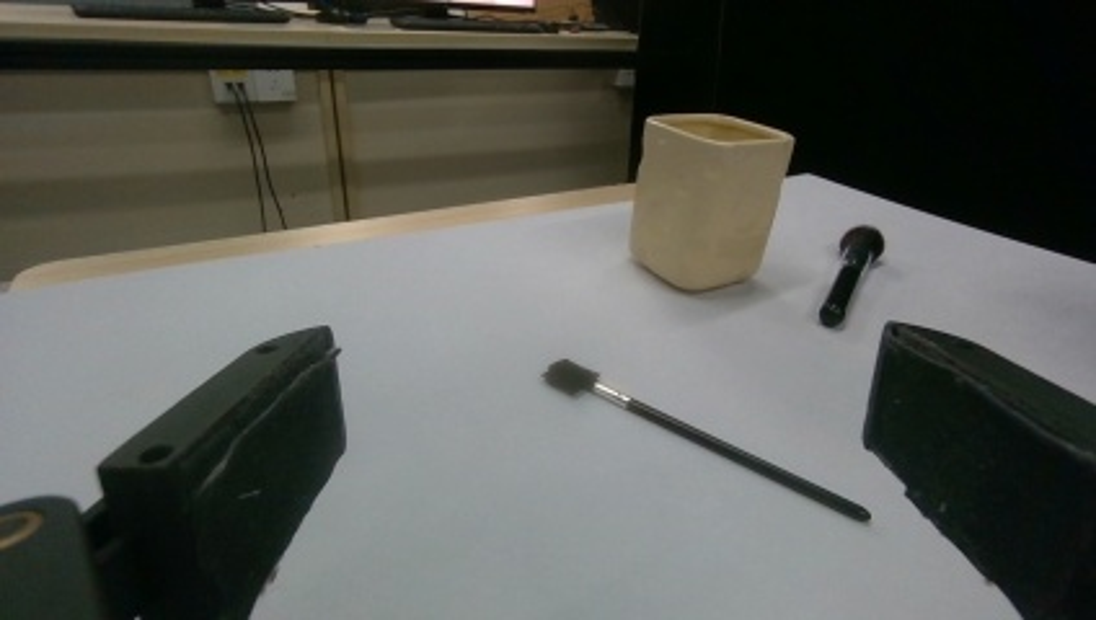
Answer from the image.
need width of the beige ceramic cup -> about 94 mm
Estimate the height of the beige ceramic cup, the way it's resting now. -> about 108 mm
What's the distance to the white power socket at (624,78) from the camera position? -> about 1776 mm
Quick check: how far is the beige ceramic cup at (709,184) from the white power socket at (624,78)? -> about 1571 mm
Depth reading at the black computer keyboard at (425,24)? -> about 1362 mm
